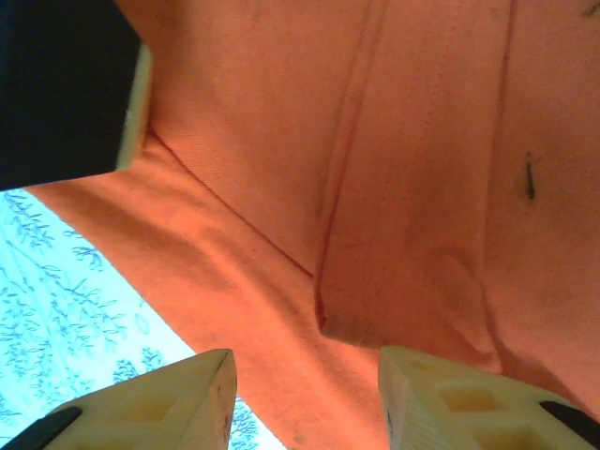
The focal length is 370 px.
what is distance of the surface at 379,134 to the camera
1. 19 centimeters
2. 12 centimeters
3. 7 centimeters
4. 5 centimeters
2.
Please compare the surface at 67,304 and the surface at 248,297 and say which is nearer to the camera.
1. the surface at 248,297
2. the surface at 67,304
1.
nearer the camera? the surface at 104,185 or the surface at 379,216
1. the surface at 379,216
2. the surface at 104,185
1.
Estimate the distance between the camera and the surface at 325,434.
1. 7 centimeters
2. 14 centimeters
2.
